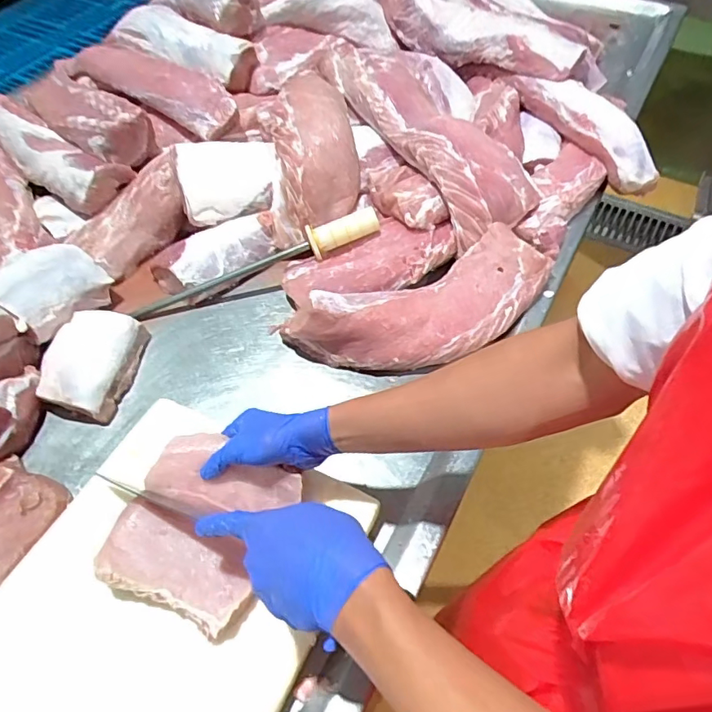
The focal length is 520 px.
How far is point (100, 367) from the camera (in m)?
0.661
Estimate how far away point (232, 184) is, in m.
0.787
